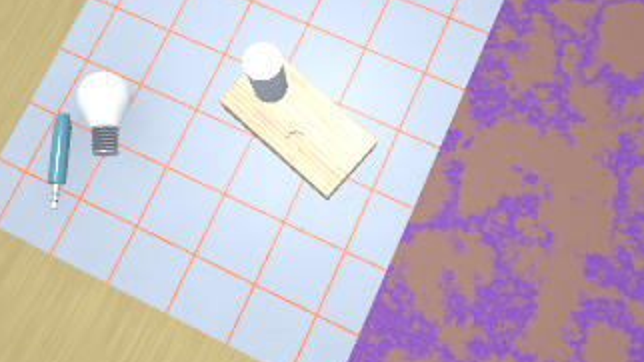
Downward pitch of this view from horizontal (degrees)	83
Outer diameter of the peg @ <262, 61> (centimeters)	2
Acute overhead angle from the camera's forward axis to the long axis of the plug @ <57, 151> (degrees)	5
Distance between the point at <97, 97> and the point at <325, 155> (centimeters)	12
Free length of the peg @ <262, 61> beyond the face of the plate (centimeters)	4
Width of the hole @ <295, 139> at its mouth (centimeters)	1
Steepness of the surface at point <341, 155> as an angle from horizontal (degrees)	0
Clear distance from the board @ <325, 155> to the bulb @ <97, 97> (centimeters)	5
